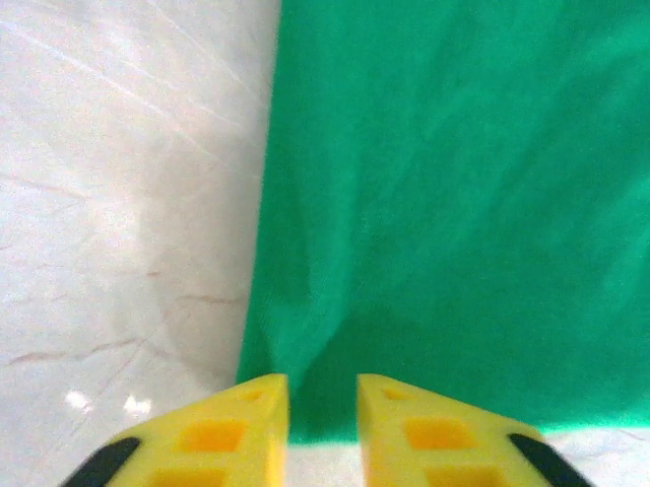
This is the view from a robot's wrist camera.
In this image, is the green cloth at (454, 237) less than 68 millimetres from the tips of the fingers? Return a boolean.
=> true
